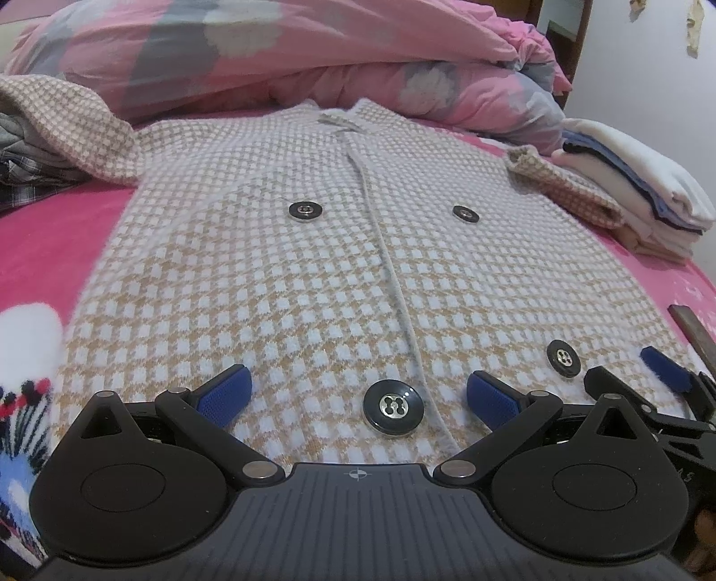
Find the depth of pixel 326,102. Report lengths in m. Use a full sentence.
=> From where the picture was taken, pixel 326,102 is about 0.58 meters away.
distance from camera to pixel 414,537 (m)? Use a full sentence.
=> From where the picture was taken, pixel 414,537 is about 0.04 meters away.
pixel 459,110 or pixel 327,224 nearer to camera
Use a full sentence.
=> Between pixel 459,110 and pixel 327,224, the one more in the foreground is pixel 327,224.
Hey, which is nearer the camera, pixel 543,36 or pixel 475,310? Use a full sentence.
=> Between pixel 543,36 and pixel 475,310, the one that comes first in depth is pixel 475,310.
I want to know how far pixel 538,90 is from the camera. Report lengths in m. Use a full sentence.
=> Along the camera's viewing axis, pixel 538,90 is 0.67 meters out.
